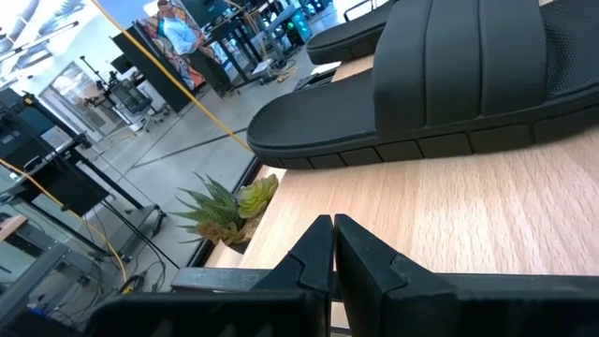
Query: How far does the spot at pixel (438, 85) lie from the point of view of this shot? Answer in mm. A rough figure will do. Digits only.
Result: 138
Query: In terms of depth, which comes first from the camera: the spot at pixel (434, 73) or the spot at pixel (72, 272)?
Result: spot at pixel (434, 73)
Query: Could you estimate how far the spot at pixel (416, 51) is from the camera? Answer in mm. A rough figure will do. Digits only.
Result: 143
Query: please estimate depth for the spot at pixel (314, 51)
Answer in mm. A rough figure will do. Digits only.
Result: 364
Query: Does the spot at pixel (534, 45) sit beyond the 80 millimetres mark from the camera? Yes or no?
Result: yes
